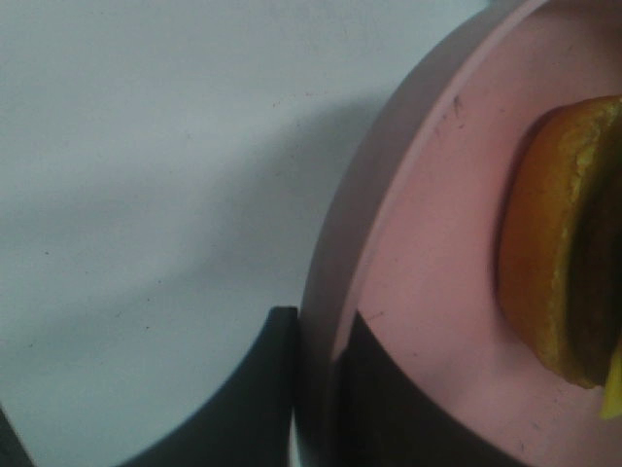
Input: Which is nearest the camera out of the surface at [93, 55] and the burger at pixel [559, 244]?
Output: Looks like the burger at pixel [559, 244].
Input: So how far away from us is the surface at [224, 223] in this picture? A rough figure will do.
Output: The surface at [224, 223] sits about 26 centimetres away.
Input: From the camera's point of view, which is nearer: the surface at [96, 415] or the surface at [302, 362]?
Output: Pretty sure it's the surface at [302, 362].
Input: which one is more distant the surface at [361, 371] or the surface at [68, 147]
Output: The surface at [68, 147] lies farther out.
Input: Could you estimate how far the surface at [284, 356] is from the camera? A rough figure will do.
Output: I'd say 9 centimetres.
